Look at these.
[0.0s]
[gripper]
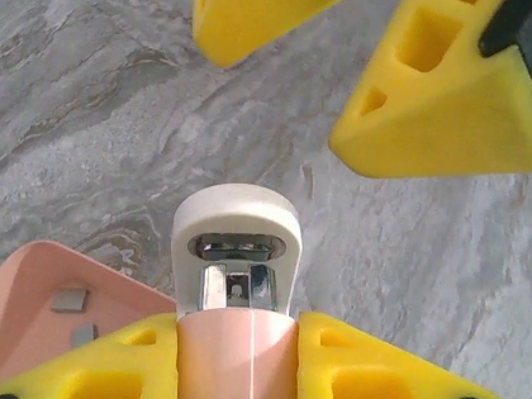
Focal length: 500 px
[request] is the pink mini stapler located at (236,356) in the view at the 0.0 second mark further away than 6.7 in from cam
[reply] no
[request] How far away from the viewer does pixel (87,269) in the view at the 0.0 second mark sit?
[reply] about 10.4 in
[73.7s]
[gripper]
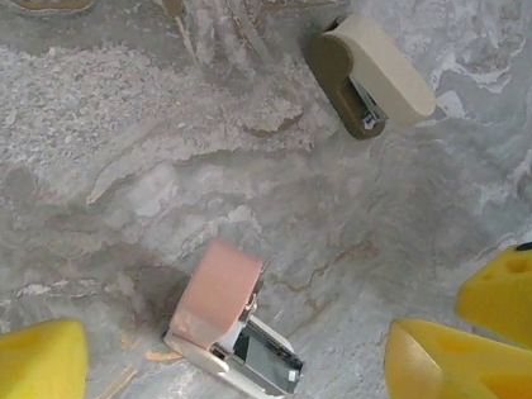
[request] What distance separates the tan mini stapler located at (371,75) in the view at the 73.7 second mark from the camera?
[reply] about 9.5 in
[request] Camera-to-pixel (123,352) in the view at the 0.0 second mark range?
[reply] about 3.0 in
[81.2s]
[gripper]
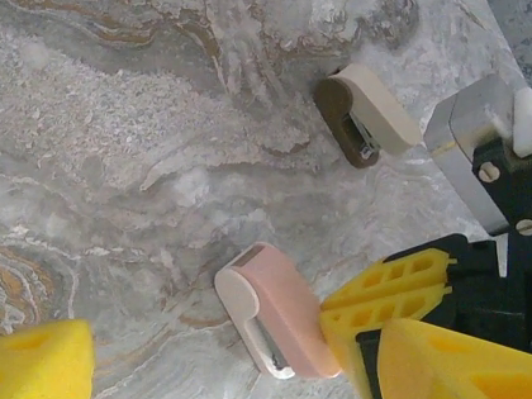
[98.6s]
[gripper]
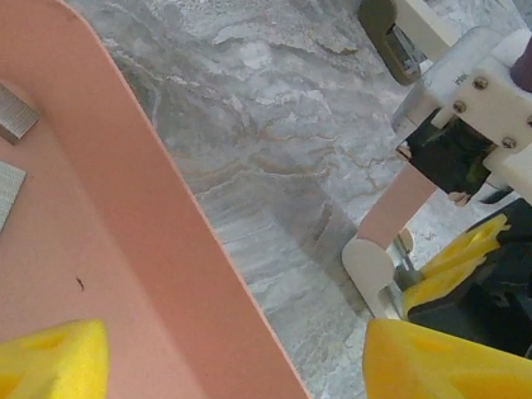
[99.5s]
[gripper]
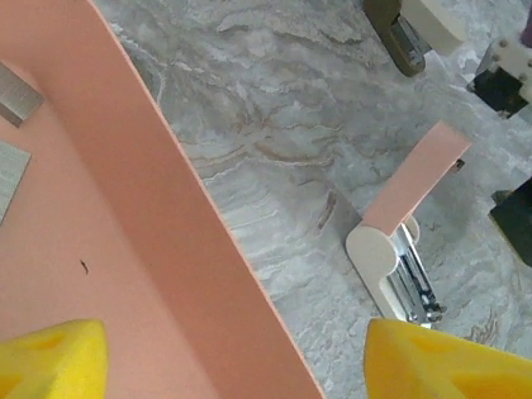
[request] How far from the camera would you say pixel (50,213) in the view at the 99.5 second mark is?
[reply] about 6.2 in
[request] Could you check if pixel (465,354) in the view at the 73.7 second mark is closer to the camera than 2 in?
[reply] no
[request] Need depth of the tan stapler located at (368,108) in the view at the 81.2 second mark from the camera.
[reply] about 11.7 in
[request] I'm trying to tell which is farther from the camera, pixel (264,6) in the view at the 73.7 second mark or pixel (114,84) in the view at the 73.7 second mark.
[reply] pixel (264,6) in the view at the 73.7 second mark
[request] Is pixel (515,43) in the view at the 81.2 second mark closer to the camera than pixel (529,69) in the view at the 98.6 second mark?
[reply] no
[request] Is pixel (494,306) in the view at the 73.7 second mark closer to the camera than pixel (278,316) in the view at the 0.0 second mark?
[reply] no
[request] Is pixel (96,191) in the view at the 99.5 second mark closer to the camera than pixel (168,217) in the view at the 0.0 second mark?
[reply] yes
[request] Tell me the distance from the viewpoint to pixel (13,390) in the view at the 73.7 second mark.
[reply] about 2.6 in
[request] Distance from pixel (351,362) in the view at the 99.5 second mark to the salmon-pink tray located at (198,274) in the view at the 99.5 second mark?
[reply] about 4.0 in
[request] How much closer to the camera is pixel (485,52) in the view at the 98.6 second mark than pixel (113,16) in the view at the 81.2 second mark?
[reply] 3.5 in
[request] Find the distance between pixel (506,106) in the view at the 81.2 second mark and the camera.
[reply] about 6.1 in
